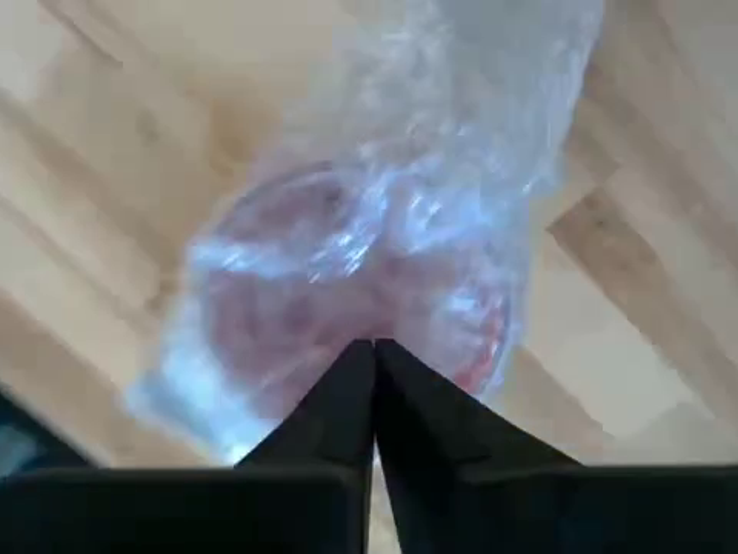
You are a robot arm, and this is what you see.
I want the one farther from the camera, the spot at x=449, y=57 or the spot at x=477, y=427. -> the spot at x=449, y=57
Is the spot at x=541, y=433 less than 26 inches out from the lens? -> yes
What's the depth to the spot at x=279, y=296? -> 9.3 inches
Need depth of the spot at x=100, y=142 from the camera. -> 8.6 inches
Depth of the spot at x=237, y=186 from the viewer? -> 9.0 inches
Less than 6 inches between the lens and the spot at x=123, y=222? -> no
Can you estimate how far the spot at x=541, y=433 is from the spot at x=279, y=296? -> 6.3 inches
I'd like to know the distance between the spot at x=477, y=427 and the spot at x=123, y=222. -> 8.5 inches
